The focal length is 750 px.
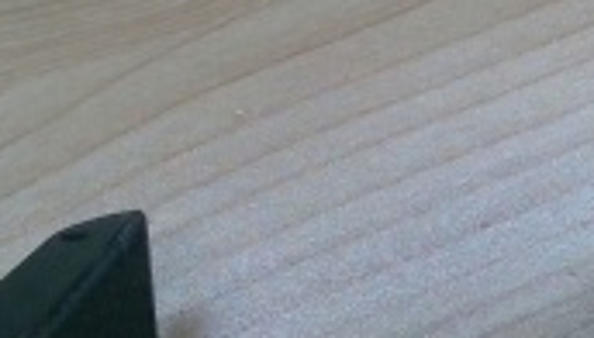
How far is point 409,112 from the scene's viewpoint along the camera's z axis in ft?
0.420

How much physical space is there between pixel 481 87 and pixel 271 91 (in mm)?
37

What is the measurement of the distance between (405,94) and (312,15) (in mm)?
24

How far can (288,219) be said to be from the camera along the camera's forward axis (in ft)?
0.392

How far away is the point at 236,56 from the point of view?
136 mm

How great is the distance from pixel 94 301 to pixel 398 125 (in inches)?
2.72

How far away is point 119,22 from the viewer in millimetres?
142

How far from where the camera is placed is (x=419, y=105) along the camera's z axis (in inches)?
5.06

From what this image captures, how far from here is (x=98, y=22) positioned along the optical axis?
0.142 metres

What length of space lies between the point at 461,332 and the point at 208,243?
0.041m

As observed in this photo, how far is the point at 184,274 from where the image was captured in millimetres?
116

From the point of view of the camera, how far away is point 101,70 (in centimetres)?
13.6

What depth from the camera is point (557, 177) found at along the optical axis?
0.120 metres

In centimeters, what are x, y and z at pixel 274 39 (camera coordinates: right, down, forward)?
(-0.4, -2.3, 13.7)

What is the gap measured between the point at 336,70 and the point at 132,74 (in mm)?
36

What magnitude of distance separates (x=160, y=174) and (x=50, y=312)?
0.198 ft

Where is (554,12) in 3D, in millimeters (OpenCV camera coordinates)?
(48, -29, 137)

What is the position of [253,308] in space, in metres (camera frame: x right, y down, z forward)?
(-0.006, 0.021, 0.112)
